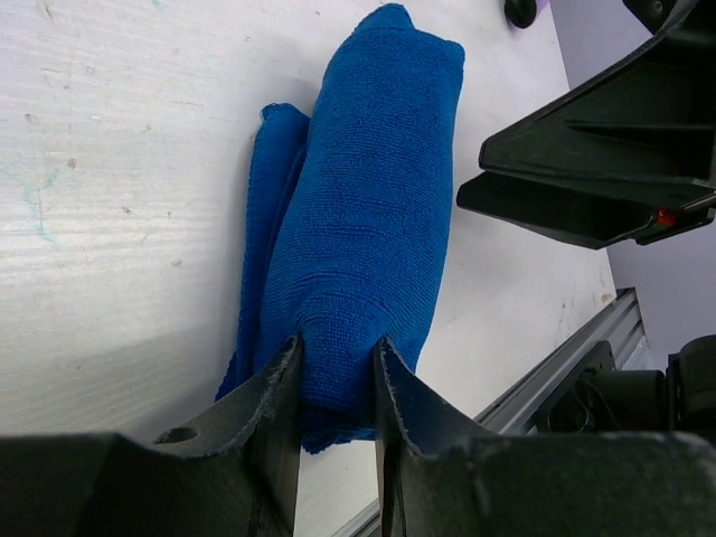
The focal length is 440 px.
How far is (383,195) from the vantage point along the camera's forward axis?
14.9 cm

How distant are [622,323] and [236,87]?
1.778ft

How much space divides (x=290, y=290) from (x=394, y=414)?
2.73 inches

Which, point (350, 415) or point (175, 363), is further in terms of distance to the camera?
point (175, 363)

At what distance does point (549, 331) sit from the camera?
15.28 inches

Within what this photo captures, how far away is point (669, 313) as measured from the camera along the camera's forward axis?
60.2 cm

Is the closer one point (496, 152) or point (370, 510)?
point (496, 152)

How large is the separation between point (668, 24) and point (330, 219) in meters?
0.159

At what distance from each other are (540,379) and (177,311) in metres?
0.301

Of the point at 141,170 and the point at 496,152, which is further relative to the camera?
the point at 496,152

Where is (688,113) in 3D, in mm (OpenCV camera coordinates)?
(126, -62, 169)

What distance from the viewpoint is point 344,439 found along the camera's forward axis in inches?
5.24

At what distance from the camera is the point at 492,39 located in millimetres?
402

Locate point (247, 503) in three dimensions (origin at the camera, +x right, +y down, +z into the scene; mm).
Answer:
(-17, 34, 64)

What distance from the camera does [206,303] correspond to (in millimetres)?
160

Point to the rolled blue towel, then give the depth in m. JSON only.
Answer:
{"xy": [369, 201], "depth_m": 0.147}

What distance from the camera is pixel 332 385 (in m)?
0.125

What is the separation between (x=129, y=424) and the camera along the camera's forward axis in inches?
5.33
